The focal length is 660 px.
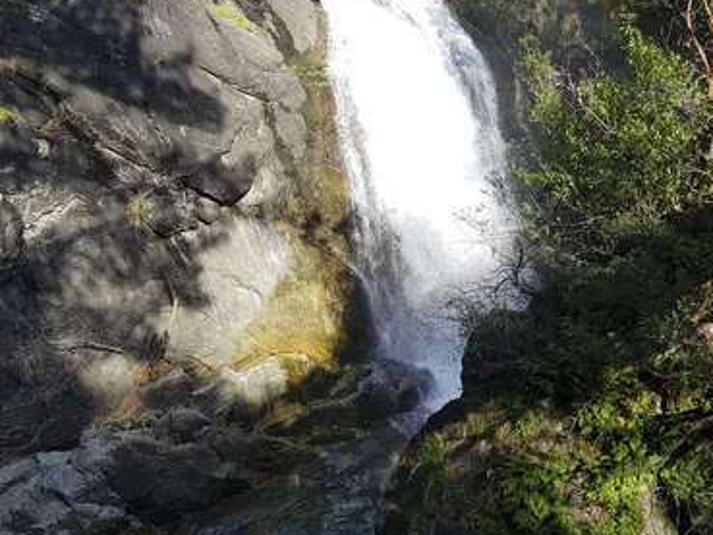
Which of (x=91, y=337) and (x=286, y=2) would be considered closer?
(x=91, y=337)

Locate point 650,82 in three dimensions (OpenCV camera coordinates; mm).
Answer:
(2615, -1652, 5844)

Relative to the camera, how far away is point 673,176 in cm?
582

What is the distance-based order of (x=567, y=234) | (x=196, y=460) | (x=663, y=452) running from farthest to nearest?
(x=196, y=460) > (x=567, y=234) > (x=663, y=452)

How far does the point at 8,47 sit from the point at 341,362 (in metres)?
8.06

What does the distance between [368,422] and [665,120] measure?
793cm

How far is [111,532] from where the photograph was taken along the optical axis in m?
9.44

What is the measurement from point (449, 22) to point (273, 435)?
13.0 meters

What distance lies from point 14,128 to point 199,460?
616 cm

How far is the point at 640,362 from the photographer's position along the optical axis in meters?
5.58

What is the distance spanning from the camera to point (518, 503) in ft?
17.3

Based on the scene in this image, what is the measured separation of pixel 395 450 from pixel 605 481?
6248mm

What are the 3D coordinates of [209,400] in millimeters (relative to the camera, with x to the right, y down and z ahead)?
(-2495, 2264, 11368)

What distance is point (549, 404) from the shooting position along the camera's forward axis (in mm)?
5944

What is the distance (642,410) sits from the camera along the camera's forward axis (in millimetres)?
5546

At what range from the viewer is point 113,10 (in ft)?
40.6

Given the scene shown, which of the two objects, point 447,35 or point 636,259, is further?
point 447,35

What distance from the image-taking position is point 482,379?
669cm

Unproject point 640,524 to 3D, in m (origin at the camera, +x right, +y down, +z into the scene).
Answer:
(2.17, 1.96, 5.10)

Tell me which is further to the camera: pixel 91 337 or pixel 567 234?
pixel 91 337

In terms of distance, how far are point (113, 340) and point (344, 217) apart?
5.56 metres

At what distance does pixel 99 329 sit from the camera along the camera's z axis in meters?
11.2

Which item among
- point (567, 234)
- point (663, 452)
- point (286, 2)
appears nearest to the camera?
point (663, 452)
